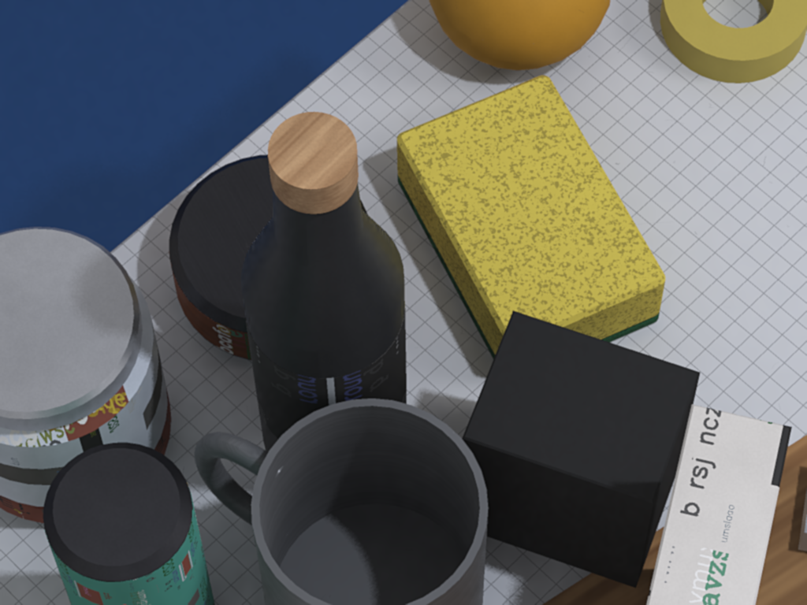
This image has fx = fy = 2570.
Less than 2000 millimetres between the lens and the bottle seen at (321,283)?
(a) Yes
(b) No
a
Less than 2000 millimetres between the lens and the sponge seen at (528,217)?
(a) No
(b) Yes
b
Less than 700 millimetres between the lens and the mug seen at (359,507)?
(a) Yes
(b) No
b
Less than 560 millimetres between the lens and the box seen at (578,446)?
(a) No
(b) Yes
a
